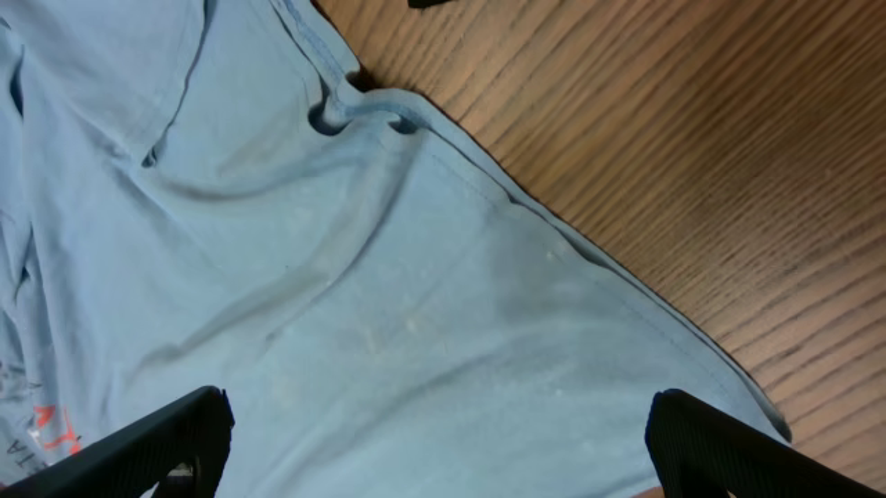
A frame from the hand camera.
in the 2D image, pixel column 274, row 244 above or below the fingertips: above
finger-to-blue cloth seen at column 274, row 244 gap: 20 centimeters
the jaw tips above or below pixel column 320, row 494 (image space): above
